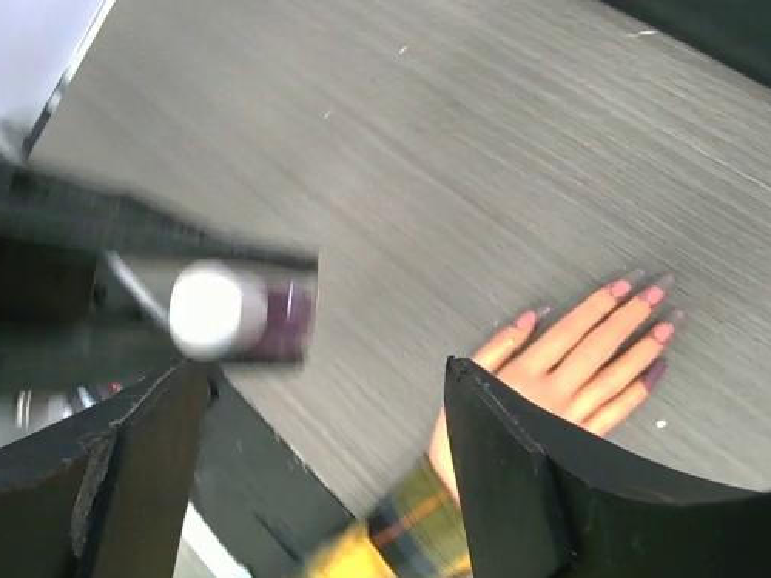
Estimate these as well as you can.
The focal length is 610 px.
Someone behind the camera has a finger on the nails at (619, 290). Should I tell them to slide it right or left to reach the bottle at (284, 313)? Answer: left
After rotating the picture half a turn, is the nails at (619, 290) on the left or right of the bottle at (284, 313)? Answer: left
